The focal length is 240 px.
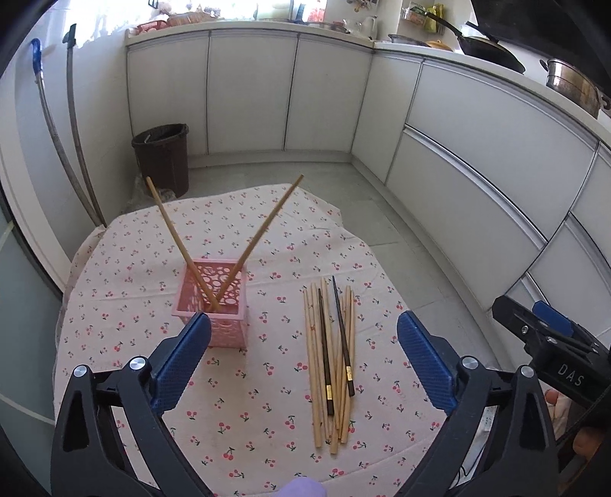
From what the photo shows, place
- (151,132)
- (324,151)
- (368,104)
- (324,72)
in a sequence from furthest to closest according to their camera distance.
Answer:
(324,151)
(368,104)
(324,72)
(151,132)

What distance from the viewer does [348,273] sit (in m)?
0.41

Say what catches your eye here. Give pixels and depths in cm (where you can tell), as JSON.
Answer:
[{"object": "cloth", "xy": [236, 432], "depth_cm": 20.6}, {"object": "pink basket", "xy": [212, 306]}]

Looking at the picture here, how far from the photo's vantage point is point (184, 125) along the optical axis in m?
0.83

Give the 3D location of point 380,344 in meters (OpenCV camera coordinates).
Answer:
(0.111, 0.142, 0.318)

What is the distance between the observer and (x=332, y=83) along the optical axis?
96.7 centimetres

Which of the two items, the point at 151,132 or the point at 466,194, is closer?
the point at 466,194

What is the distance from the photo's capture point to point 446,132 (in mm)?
646

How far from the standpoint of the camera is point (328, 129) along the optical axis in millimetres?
1164

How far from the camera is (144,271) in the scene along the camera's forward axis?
0.34m

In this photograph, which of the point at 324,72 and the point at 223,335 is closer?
the point at 223,335

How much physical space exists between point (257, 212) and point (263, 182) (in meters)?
0.67

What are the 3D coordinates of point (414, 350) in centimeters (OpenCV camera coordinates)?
(4.8, 4.4, 8.9)

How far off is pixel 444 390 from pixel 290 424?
0.782 feet

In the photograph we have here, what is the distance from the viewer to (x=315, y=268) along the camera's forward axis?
1.332 ft

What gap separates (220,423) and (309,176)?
3.815ft

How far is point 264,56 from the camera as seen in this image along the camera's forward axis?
0.79m

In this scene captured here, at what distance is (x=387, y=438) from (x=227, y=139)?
1259mm
